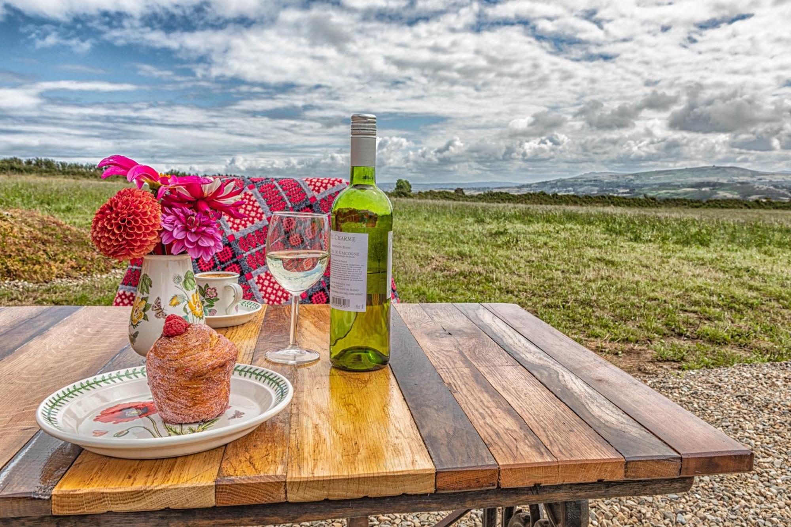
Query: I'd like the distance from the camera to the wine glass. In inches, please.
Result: Approximately 37.4 inches
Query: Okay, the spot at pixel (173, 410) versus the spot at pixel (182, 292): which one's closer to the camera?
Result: The spot at pixel (173, 410)
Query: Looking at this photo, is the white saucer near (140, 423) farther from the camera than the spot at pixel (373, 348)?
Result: No
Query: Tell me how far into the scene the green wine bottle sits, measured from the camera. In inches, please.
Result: Approximately 36.0 inches
